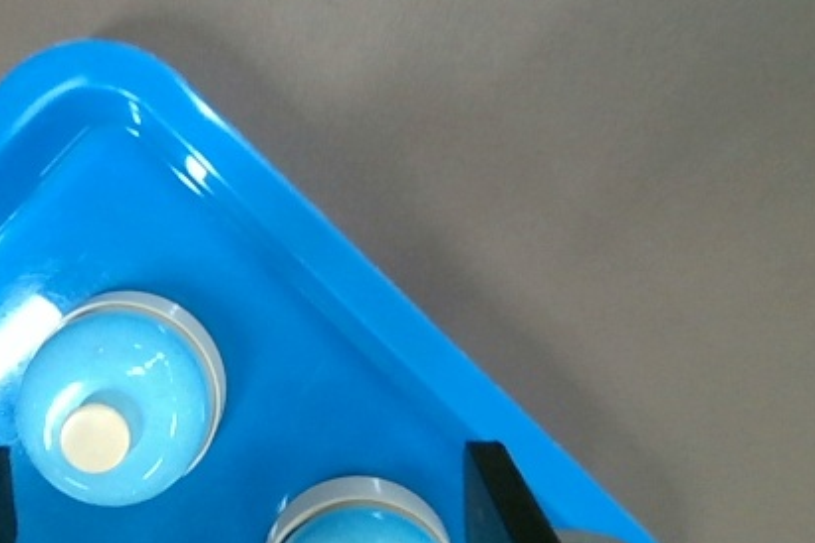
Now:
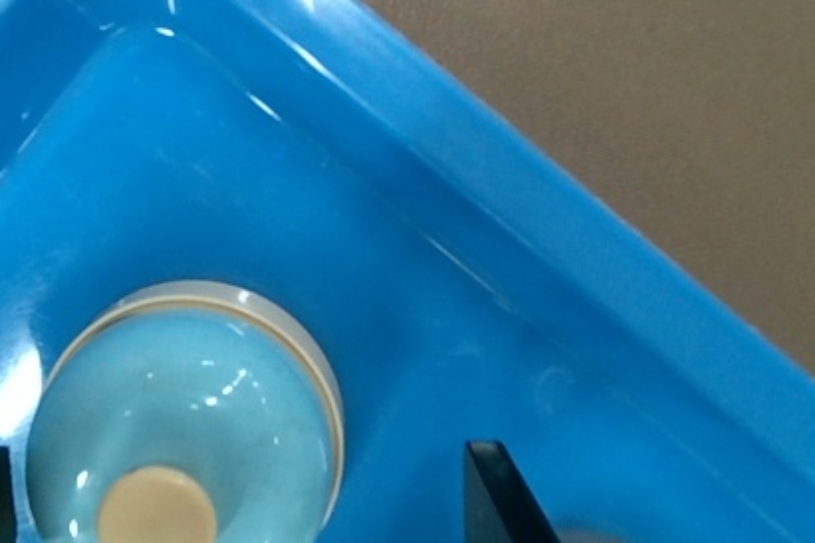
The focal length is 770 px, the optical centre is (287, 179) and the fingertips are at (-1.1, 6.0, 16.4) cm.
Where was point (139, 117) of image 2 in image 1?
[111, 184]
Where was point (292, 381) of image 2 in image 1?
[189, 362]
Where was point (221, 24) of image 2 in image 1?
[166, 139]
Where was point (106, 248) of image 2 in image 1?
[83, 265]
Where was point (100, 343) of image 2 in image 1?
[73, 327]
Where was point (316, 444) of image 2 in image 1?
[199, 402]
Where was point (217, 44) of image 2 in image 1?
[164, 148]
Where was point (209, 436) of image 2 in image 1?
[132, 390]
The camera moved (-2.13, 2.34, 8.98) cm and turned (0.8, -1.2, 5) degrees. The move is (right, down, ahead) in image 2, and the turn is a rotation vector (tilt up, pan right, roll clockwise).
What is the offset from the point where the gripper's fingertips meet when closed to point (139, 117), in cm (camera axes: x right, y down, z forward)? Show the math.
In image 1: (111, 184)
Lens distortion: small
Without the rotation = (111, 184) rotated by (-0.8, 1.2, -5) degrees = (129, 209)
Parallax in y = 209 - 117 = 92 px
Pixels from centre = 209 - 179 = 30 px
Depth = (focal length * move down - pixels from centre * move ahead) / parallax = (770 * 2.34 - 30 * 8.98) / 92 = (1801.8 - 269.4) / 92 = 1532.4 / 92 = 16.7 cm
Right of the camera = (x - centre x) * depth / focal length = (139 - 287) * 16.7 / 770 = -3.2 cm
Down from the camera = (y - centre y) * depth / focal length = (117 - 179) * 16.7 / 770 = -1.3 cm
Offset = (right, down, depth) - fingertips = (-3.2, -1.3, 16.7) - (-1.1, 6.0, 16.4) = (-2.1, -7.3, 0.3) cm
Is that point where the fingertips would close? no
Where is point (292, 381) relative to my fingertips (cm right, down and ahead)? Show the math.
In image 1: (189, 362)
Lens distortion: small
Without the rotation = (189, 362) rotated by (-0.8, 1.2, -5) degrees = (222, 380)
Parallax in x = 222 - 292 = -70 px
Pixels from centre = 222 - 287 = -65 px
Depth = (focal length * move right - pixels from centre * move ahead) / parallax = (770 * (-2.13) - (-65) * 8.98) / (-70) = (-1640.1 - (-583.7)) / (-70) = -1056.4 / (-70) = 15.1 cm
Right of the camera = (x - centre x) * depth / focal length = (292 - 287) * 15.1 / 770 = 0.1 cm
Down from the camera = (y - centre y) * depth / focal length = (381 - 179) * 15.1 / 770 = 4.0 cm
Offset = (right, down, depth) - fingertips = (0.1, 4.0, 15.1) - (-1.1, 6.0, 16.4) = (1.2, -2.0, -1.3) cm
Is that point where the fingertips would close? no
